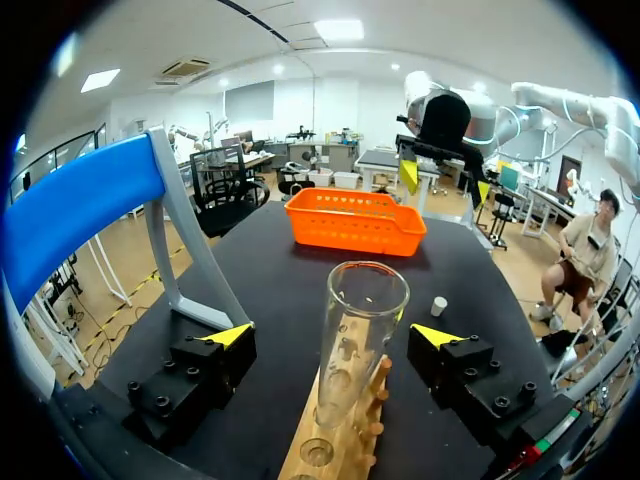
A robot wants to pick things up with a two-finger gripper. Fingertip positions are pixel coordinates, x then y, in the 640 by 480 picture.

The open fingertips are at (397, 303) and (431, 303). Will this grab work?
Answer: No

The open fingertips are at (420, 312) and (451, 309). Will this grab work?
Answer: Yes

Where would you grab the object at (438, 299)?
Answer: [[425, 305], [447, 316]]

